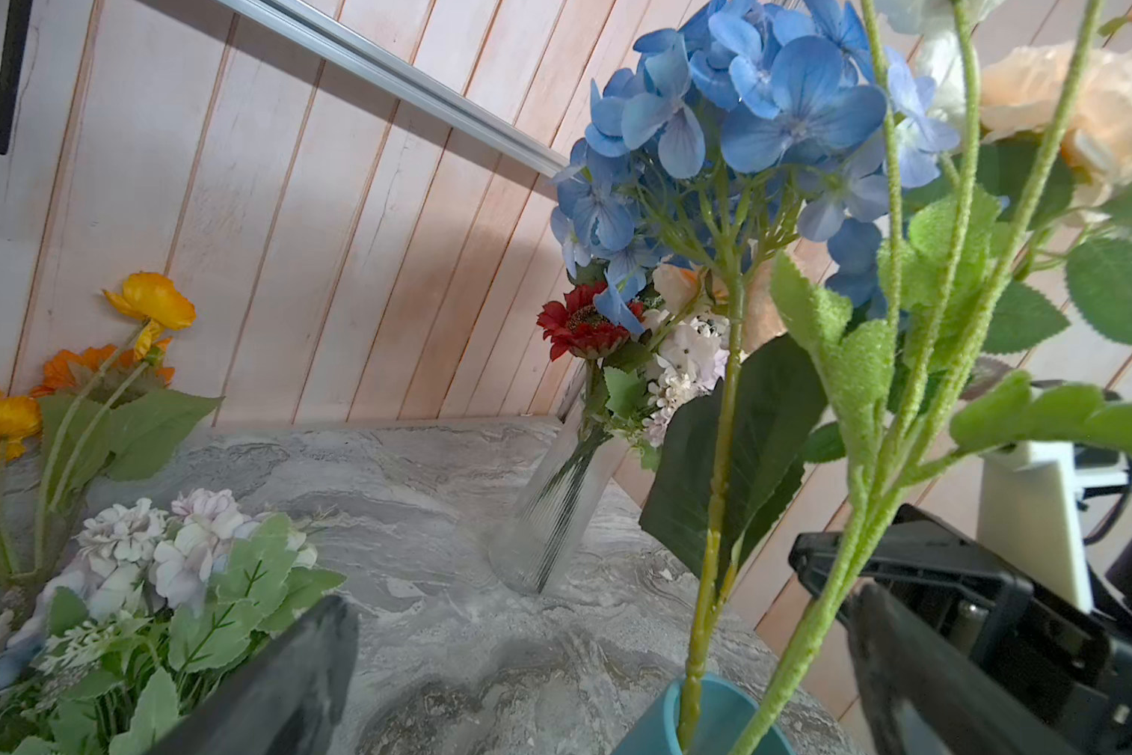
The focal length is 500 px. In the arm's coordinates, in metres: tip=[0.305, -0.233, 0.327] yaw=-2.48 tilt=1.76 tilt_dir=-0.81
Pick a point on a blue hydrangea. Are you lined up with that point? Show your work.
Blue hydrangea: at (750, 98)
Spot straight below the gripper: below the image
Gap right in the image: about 0.002 m
Gap up in the image: about 0.097 m
Image right, in the arm's axes = (cos(yaw), sin(yaw)) = (cos(-2.48), sin(-2.48)) = (-0.789, -0.614)
Image up, in the arm's axes = (-sin(yaw), cos(yaw)) = (0.614, -0.789)
Move = gap right * image right + gap up * image up = 0.002 * (-0.789, -0.614) + 0.097 * (0.614, -0.789) = (0.058, -0.078) m
Target = tip + move = (0.305, -0.233) + (0.058, -0.078) = (0.363, -0.311) m
Distance to move = sqrt(0.058^2 + (-0.078)^2) = 0.097 m
Lined up (within 0.02 m)? 0.097 >= 0.02, so no
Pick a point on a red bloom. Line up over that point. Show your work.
Red bloom: at (584, 324)
Spot straight below the gripper: below the image
Gap right in the image: about 0.005 m
Gap up in the image: about 0.323 m
Image right, in the arm's axes = (cos(yaw), sin(yaw)) = (cos(-2.48), sin(-2.48)) = (-0.789, -0.614)
Image up, in the arm's axes = (-sin(yaw), cos(yaw)) = (0.614, -0.789)
Move = gap right * image right + gap up * image up = 0.005 * (-0.789, -0.614) + 0.323 * (0.614, -0.789) = (0.194, -0.258) m
Target = tip + move = (0.305, -0.233) + (0.194, -0.258) = (0.499, -0.491) m
Distance to move = sqrt(0.194^2 + (-0.258)^2) = 0.323 m
Already lined up (within 0.02 m)? 0.323 >= 0.02, so no
